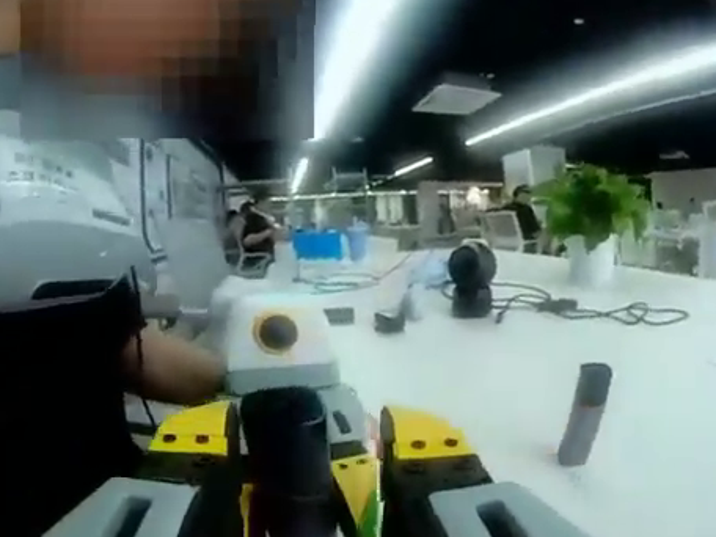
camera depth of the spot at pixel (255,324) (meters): 0.19
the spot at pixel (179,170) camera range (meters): 3.25
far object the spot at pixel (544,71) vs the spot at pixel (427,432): spot at pixel (544,71)
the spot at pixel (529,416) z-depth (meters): 0.26
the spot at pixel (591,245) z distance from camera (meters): 0.69
